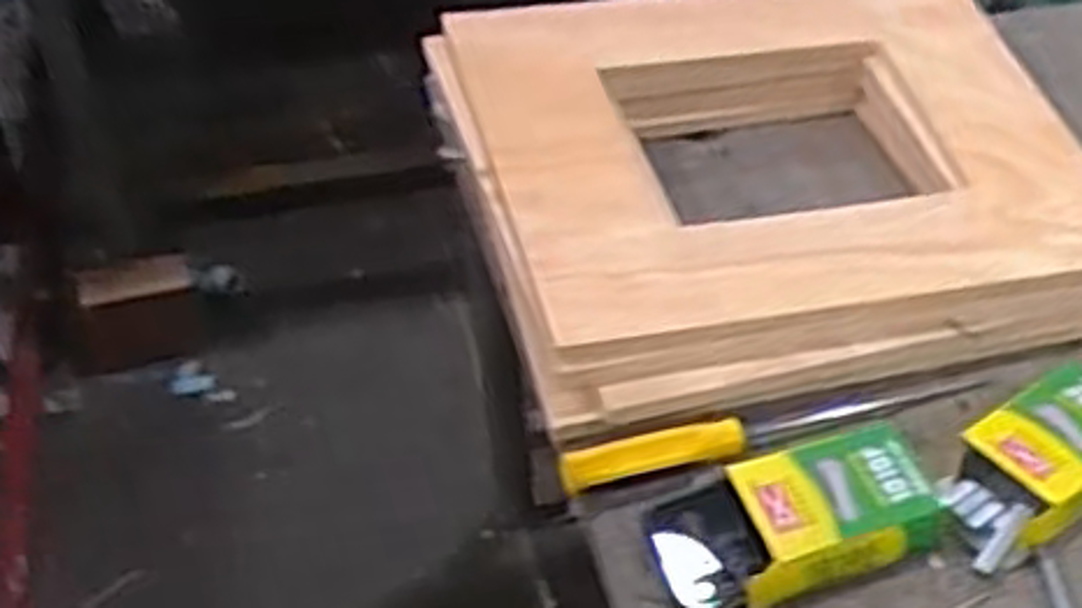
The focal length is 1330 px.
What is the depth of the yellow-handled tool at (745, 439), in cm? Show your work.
Edge pixels: (559, 475), (972, 383)
Real size across the view ≈ 26.6 cm
Apparent size = sqrt((972 - 559)^2 + (475 - 383)^2) = 423 px
Distance = focal length * real size / apparent size = 1330 * 26.6 / 423 = 83.6 cm
